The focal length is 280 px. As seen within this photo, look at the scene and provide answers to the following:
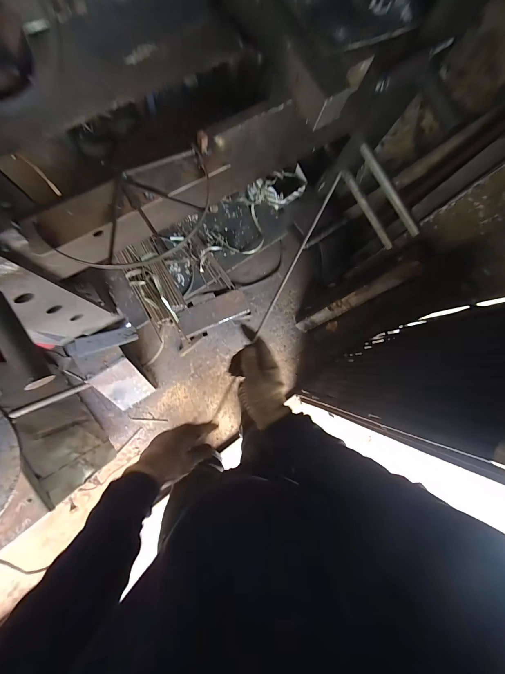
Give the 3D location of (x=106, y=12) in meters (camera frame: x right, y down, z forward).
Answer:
(-0.221, -0.491, 0.424)

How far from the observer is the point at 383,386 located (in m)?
1.192

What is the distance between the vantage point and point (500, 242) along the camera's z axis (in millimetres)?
711

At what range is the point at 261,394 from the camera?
426mm

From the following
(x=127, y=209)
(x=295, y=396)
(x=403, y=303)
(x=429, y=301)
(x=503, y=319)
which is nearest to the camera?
(x=127, y=209)

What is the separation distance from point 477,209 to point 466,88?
0.297 m

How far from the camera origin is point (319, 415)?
1.233 m

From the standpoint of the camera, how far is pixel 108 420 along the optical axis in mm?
1230

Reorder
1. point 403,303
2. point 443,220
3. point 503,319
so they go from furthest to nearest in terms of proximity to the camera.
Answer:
point 403,303, point 443,220, point 503,319

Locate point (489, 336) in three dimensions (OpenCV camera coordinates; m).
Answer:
(0.626, -0.001, 0.738)

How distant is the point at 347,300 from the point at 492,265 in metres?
0.427

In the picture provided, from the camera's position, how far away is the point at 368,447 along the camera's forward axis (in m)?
1.050

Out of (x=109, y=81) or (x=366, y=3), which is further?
(x=109, y=81)

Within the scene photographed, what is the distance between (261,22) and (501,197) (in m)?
0.635

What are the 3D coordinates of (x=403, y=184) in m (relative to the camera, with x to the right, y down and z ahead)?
(0.492, -0.495, 0.909)

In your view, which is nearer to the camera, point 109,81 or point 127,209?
point 127,209

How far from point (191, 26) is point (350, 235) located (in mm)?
929

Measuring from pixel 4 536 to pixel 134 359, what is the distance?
607 mm

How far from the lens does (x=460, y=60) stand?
0.689m

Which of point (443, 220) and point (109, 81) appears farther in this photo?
point (443, 220)

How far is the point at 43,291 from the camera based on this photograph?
485 mm

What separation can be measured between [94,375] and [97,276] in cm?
36.8

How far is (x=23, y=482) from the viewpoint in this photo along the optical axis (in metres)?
0.716
